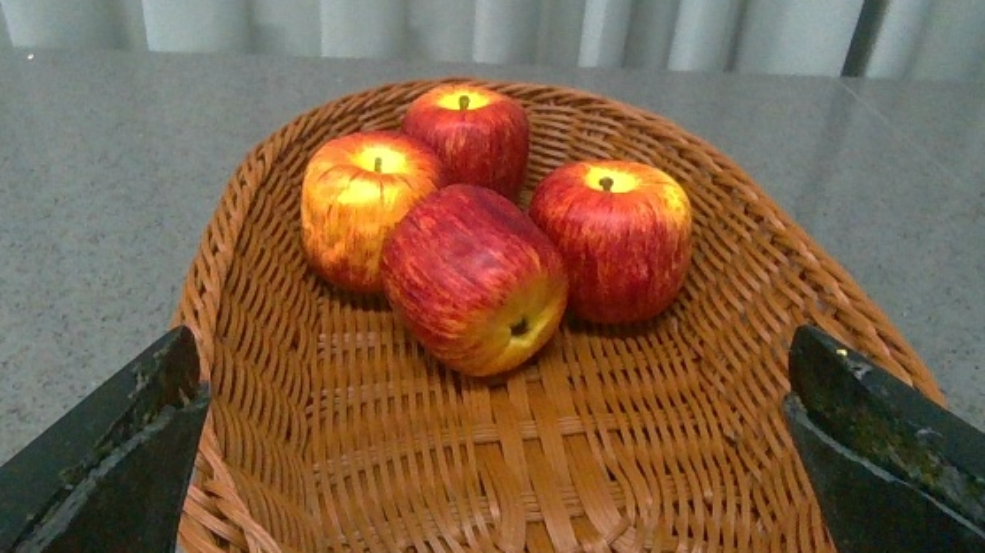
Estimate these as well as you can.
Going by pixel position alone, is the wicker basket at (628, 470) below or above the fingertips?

below

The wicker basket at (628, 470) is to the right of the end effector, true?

yes

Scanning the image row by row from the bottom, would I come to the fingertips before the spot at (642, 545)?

no

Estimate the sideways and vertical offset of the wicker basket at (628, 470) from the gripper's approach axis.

6.6 centimetres to the right; 14.4 centimetres down

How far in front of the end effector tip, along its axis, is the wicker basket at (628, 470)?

about 9.0 centimetres

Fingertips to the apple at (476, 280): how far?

about 15.3 centimetres

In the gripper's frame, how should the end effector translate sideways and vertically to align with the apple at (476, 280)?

1.2 centimetres to the right; 8.6 centimetres down

